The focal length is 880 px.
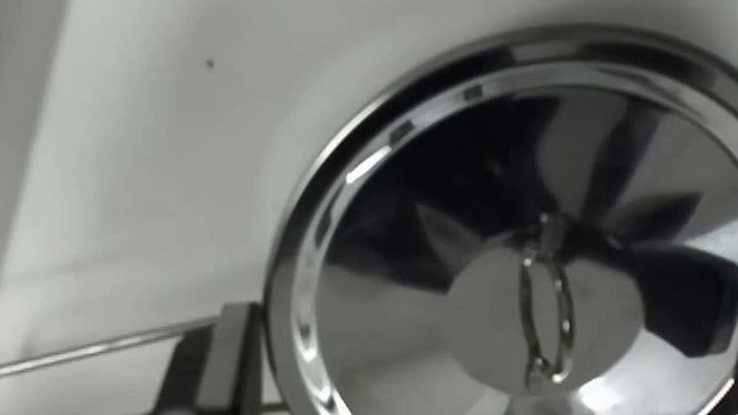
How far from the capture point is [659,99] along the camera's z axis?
0.156 meters

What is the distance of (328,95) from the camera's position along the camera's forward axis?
0.169 m

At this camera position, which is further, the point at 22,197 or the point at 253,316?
the point at 22,197

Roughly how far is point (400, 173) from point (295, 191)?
20 mm

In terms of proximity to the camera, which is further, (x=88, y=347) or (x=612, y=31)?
(x=88, y=347)

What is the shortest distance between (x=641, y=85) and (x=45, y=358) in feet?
0.435

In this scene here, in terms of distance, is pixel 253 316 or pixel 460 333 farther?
pixel 460 333

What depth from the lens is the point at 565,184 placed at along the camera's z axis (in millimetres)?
160

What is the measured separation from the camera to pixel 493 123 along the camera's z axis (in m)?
0.156

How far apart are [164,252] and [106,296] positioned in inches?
0.64

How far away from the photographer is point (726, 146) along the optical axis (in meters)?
0.159

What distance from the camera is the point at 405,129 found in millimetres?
156

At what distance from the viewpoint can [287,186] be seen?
0.574ft

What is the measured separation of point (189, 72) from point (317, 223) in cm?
3.8

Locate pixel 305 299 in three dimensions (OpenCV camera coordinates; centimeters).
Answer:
(-1.2, 1.8, 16.6)

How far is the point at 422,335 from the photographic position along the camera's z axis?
169mm

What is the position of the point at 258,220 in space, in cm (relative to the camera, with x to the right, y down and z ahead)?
(-2.3, 0.3, 17.7)

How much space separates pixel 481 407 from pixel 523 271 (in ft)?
0.099

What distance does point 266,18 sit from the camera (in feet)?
0.533

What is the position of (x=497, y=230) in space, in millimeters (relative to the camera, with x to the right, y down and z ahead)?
(23, 4, 162)
